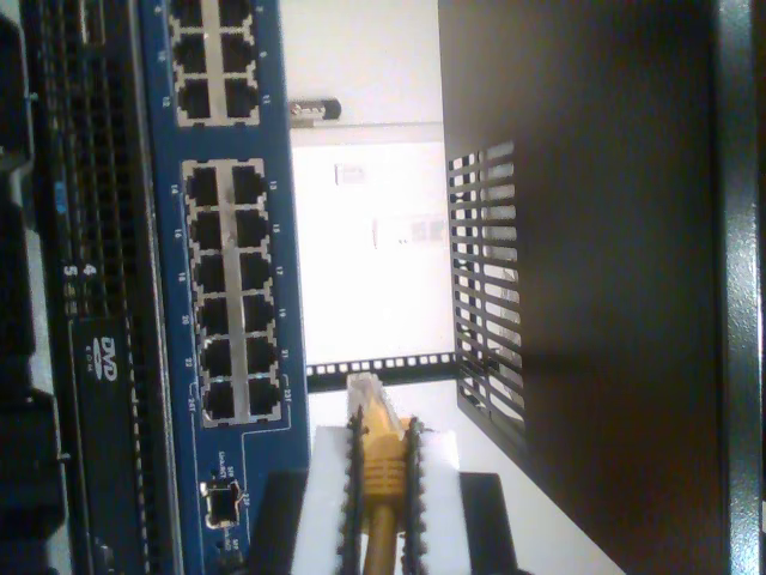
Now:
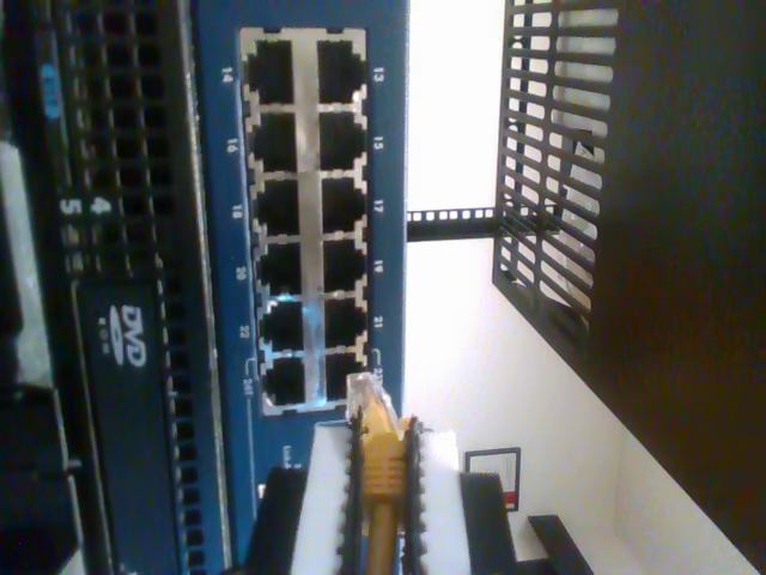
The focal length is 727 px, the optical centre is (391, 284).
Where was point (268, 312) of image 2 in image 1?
[205, 347]
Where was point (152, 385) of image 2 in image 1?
[121, 394]
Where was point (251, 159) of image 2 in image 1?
[191, 242]
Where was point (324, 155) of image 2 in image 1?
[240, 238]
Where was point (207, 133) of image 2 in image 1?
[161, 226]
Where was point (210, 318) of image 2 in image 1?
[162, 348]
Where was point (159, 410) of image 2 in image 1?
[126, 413]
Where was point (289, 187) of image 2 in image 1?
[217, 260]
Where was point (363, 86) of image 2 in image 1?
[263, 193]
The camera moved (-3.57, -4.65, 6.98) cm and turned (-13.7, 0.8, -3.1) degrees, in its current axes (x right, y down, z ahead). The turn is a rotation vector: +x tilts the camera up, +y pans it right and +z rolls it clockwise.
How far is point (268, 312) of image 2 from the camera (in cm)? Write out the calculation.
In image 1: (205, 347)
Lens distortion: small
With the camera's turn undone = (205, 347) rotated by (13.7, -0.8, 3.1) degrees = (194, 161)
Disparity in y = 161 - 312 = -151 px
Pixels from centre = 161 - 284 = -123 px
Depth = (focal length · move down - pixels from centre · move ahead) / disparity = (727 · (-4.65) - (-123) · 6.98) / (-151) = (-3380.55 - (-858.54)) / (-151) = -2522.01 / (-151) = 16.7 cm
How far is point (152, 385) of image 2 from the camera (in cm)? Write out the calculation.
In image 1: (121, 394)
Lens distortion: small
With the camera's turn undone = (121, 394) rotated by (13.7, -0.8, 3.1) degrees = (110, 204)
Disparity in y = 204 - 385 = -181 px
Pixels from centre = 204 - 284 = -80 px
Depth = (focal length · move down - pixels from centre · move ahead) / disparity = (727 · (-4.65) - (-80) · 6.98) / (-181) = (-3380.55 - (-558.4)) / (-181) = -2822.15 / (-181) = 15.6 cm
